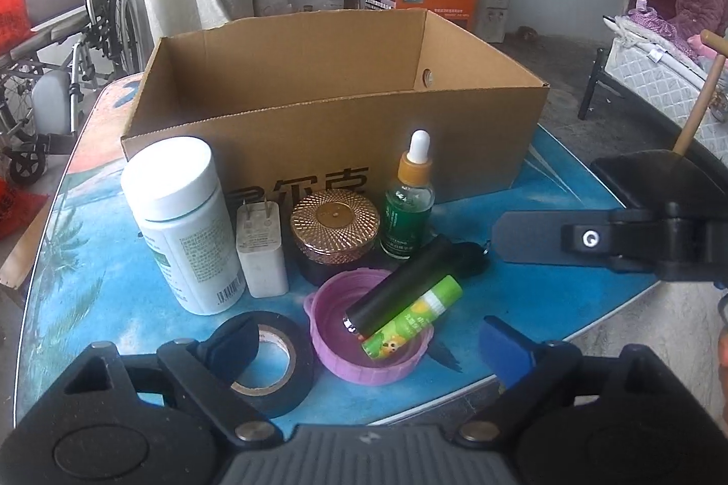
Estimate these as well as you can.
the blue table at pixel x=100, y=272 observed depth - 0.252 m
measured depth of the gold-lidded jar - 0.237 m
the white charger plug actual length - 0.064 m
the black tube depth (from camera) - 0.220 m
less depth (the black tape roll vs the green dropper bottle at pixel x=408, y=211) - the black tape roll
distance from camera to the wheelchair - 0.828 m
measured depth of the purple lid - 0.220 m
